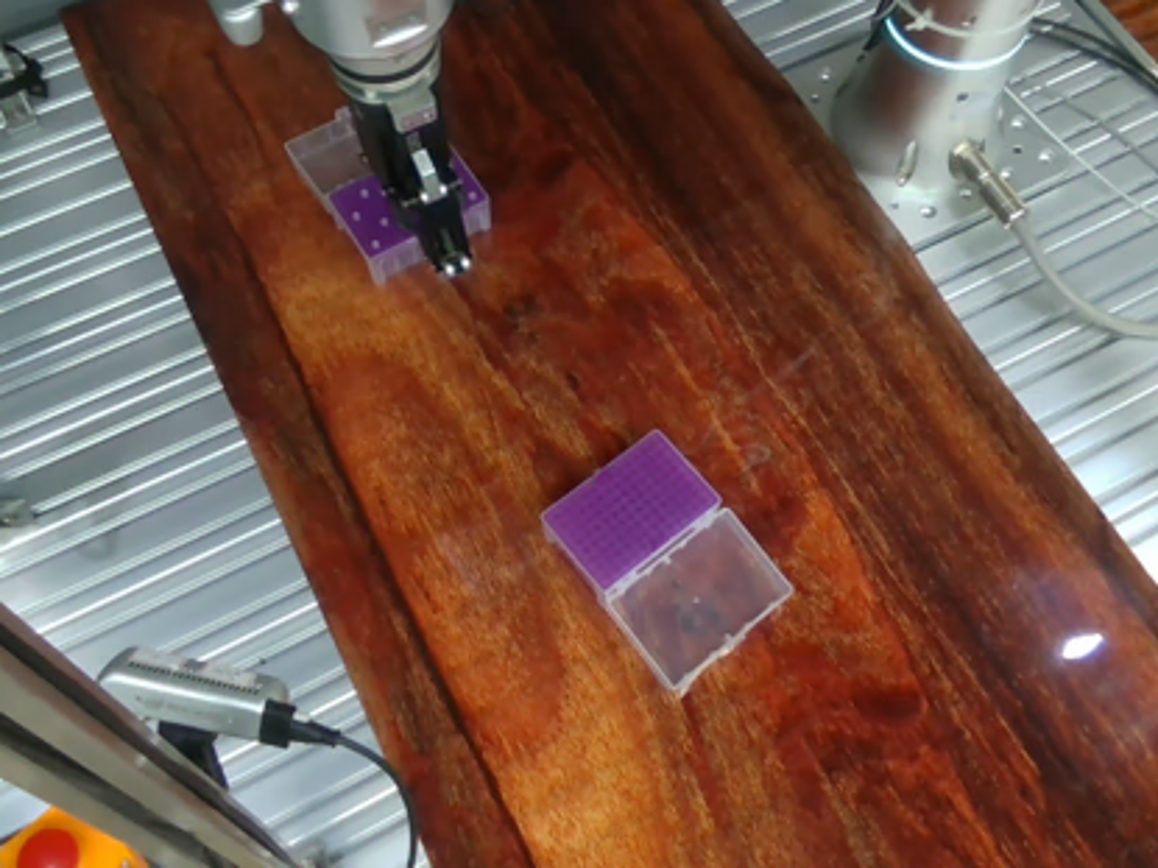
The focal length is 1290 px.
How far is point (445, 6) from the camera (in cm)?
74.9
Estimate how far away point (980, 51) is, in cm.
106.3
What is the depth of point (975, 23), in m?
1.033
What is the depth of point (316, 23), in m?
0.721
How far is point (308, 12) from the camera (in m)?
0.717
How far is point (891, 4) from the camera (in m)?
1.084
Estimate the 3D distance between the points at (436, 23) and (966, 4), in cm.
47.4
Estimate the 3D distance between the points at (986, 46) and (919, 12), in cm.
6.3
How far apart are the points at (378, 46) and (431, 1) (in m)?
0.039
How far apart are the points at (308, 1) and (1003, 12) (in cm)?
57.8
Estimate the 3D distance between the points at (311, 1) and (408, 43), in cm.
6.0
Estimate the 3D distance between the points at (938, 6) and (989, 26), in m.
0.045
